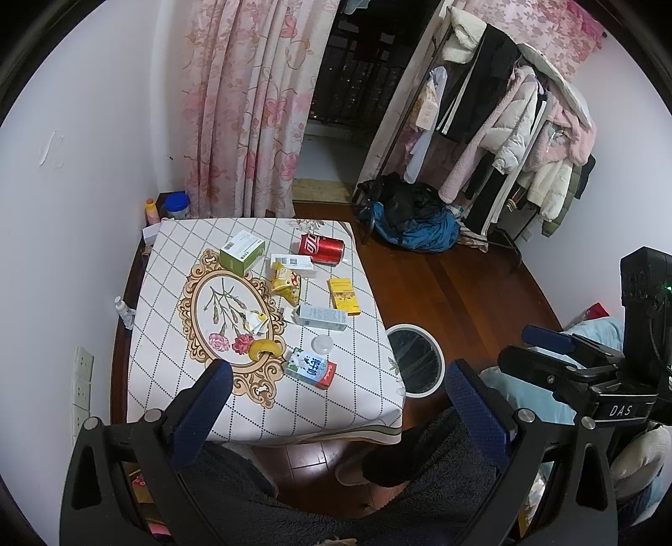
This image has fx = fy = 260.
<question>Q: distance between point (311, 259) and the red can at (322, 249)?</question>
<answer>1.6in</answer>
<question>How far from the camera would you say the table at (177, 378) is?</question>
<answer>15.1in</answer>
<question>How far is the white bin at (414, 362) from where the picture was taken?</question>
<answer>34.3in</answer>
